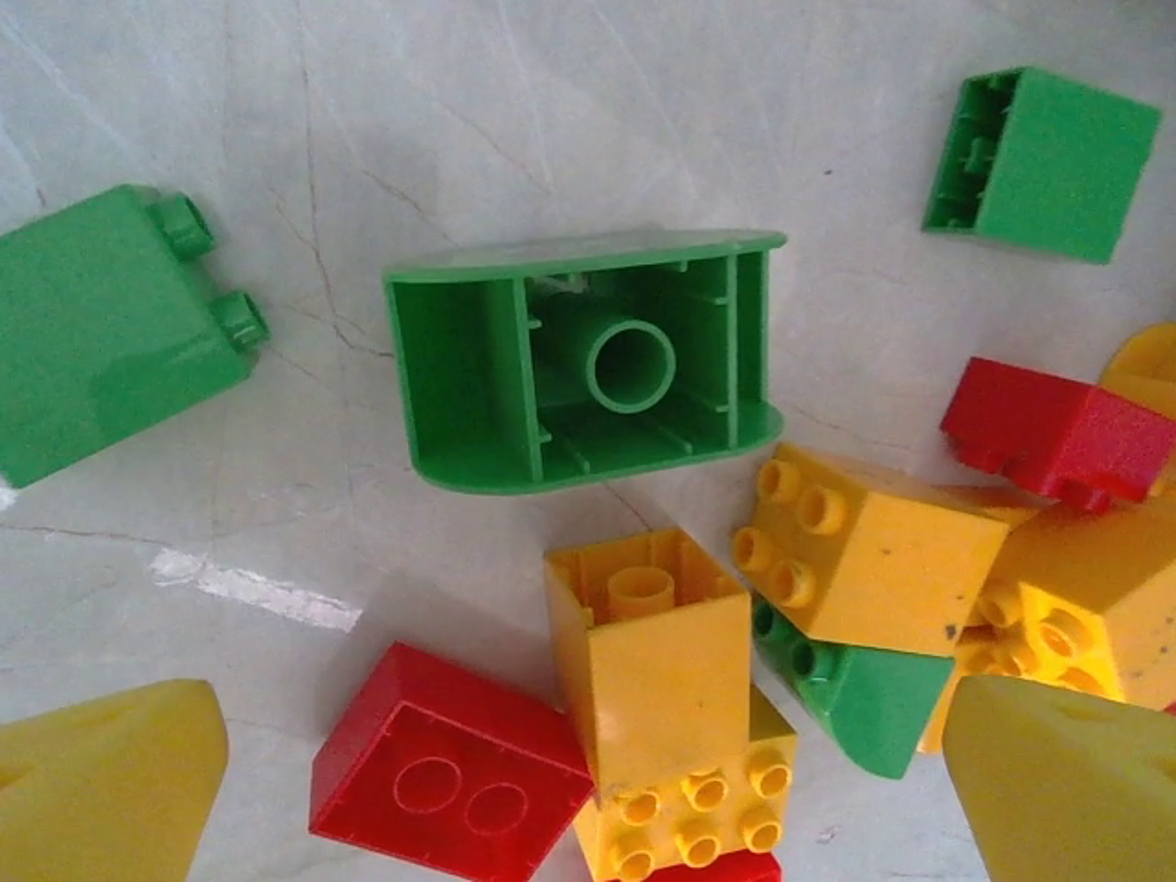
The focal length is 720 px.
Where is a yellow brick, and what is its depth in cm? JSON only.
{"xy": [859, 550], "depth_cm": 13.7}
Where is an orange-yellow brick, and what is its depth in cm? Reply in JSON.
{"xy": [691, 818], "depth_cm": 16.2}
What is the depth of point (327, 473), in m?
0.135
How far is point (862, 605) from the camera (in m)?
0.141
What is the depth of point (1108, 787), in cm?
6.6
